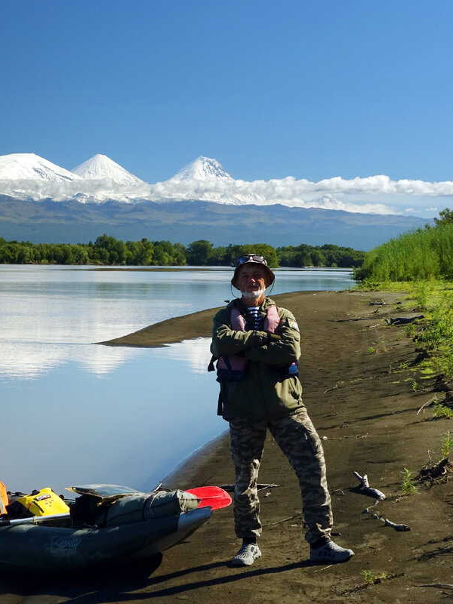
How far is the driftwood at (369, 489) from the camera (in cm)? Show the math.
Opposite edges: (353, 472), (384, 499)
True size ≈ 39.7 cm
Size in the image = √((384 - 353)² + (499 - 472)²) = 41 px
Focal length ≈ 710 px
Distance = focal length · true size / size in the image = 710 · 39.7 / 41 = 687.5 cm
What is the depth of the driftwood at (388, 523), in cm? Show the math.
Opposite edges: (370, 515), (410, 530)
True size ≈ 34.1 cm
Size in the image = √((410 - 370)² + (530 - 515)²) = 43 px
Distance = focal length · true size / size in the image = 710 · 34.1 / 43 = 563.0 cm
